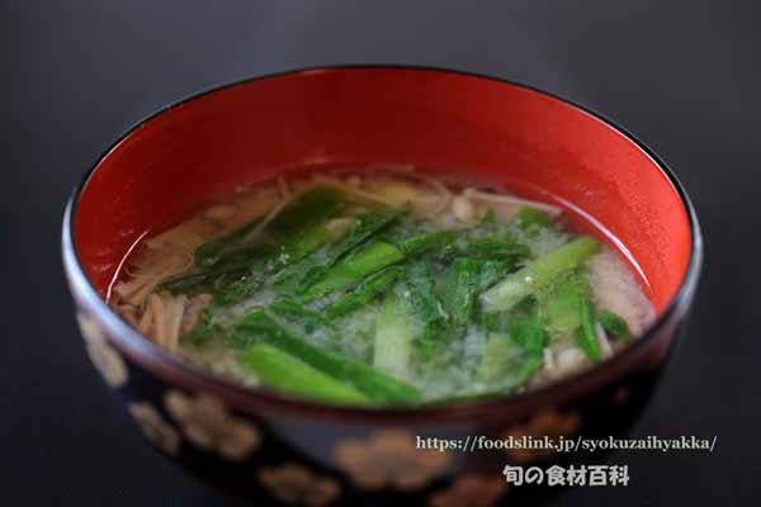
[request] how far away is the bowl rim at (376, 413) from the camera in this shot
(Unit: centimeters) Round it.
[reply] 24 centimeters, roughly.
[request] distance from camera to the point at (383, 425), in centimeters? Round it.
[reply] 24 centimeters.
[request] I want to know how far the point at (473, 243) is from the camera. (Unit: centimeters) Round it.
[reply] It's roughly 34 centimeters from the lens.
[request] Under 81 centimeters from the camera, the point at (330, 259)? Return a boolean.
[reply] true
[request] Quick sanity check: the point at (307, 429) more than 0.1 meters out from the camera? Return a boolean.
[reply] true
